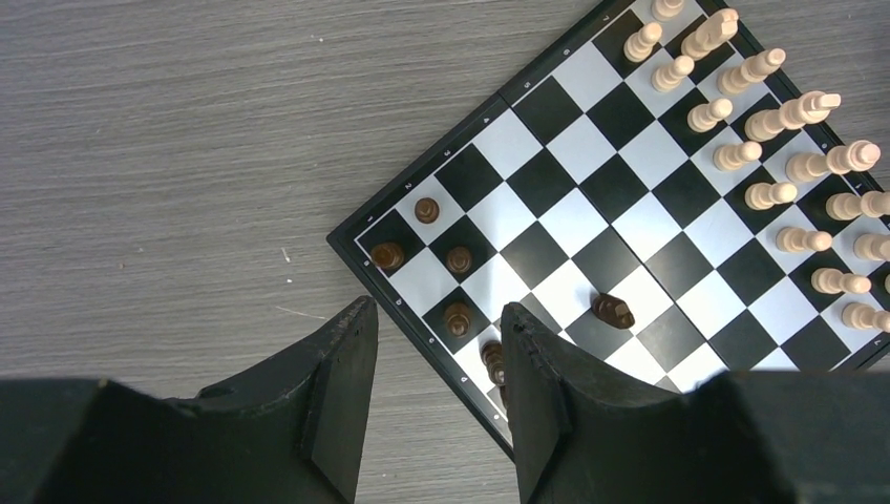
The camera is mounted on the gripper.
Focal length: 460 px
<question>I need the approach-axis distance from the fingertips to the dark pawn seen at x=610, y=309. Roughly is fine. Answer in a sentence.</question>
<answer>Only counting the approach direction, the dark pawn seen at x=610, y=309 is forward of the fingertip plane by 6 cm.</answer>
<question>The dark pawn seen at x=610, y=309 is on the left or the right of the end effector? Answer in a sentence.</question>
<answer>In the photo, the dark pawn seen at x=610, y=309 is found to the right of the gripper.</answer>
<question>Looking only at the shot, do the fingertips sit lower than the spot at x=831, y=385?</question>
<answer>No.</answer>
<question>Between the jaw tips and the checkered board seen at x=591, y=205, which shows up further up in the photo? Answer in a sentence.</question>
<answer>In the photo, the checkered board seen at x=591, y=205 appears further up.</answer>
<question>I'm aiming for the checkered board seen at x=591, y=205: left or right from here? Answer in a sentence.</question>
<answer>The lateral correction needed for the checkered board seen at x=591, y=205 is to the right.</answer>
